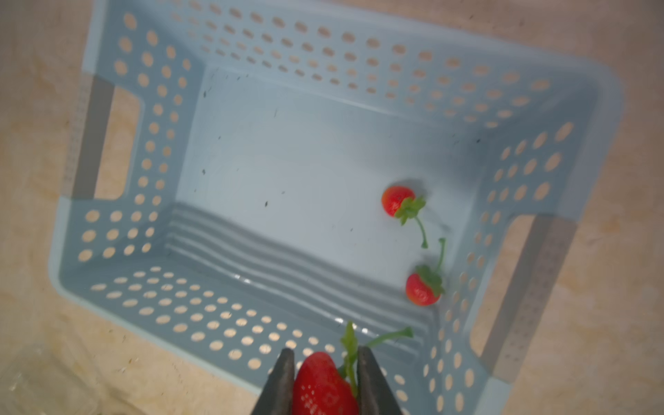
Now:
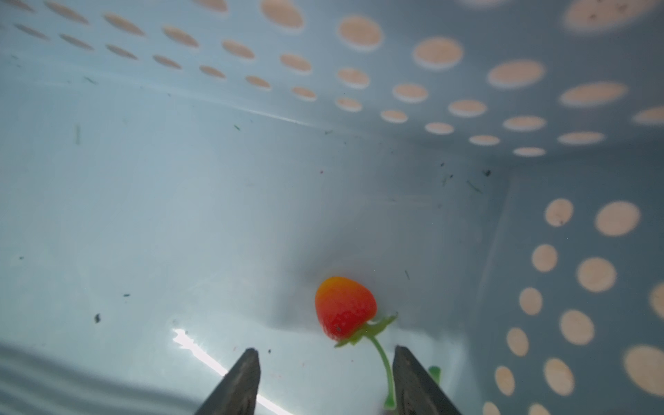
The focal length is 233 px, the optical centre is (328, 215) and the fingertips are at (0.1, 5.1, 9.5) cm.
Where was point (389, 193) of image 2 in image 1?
[427, 146]
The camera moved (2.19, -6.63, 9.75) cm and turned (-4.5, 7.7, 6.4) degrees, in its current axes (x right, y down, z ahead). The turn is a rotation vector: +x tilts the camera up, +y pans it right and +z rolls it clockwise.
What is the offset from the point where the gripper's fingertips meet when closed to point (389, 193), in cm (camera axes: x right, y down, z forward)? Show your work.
Same point in image 1: (427, 146)
Lens distortion: small, but non-square pixels can throw off triangulation
Depth ≈ 9.7 cm
Right of the camera = (x - centre x) × depth / focal length = (389 - 328) × 9.7 / 233 = 2.5 cm
Down from the camera = (y - centre y) × depth / focal length = (193 - 215) × 9.7 / 233 = -0.9 cm
Offset = (right, down, depth) - fingertips = (2.5, -0.9, 9.7) - (0.1, 5.1, 9.5) = (2.4, -6.0, 0.2) cm
Would the fingertips close on that exact spot? no
